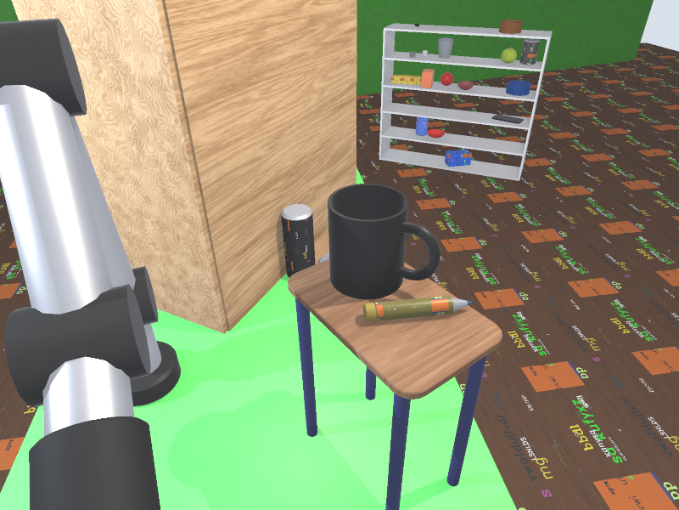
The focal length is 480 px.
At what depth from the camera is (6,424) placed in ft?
4.417

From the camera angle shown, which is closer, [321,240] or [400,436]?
[400,436]

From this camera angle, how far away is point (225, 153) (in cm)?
64.1

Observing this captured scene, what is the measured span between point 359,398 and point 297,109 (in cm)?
46.3

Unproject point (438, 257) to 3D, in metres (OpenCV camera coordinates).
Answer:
(0.086, 0.002, 0.413)

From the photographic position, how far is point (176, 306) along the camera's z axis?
2.530ft

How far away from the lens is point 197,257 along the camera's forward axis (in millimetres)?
680

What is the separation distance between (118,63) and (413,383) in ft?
1.607

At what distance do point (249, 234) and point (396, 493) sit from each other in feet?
1.429

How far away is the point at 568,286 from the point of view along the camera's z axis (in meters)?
1.827

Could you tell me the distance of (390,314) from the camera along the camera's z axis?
412mm

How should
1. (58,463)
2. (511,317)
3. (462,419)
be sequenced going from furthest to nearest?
1. (511,317)
2. (462,419)
3. (58,463)

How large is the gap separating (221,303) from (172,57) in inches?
13.90

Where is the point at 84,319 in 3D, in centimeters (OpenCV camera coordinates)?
(-17.9, 4.5, 33.4)

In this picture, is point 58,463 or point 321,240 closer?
point 58,463

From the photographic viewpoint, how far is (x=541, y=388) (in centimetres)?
142.4

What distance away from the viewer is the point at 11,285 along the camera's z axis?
188.7cm
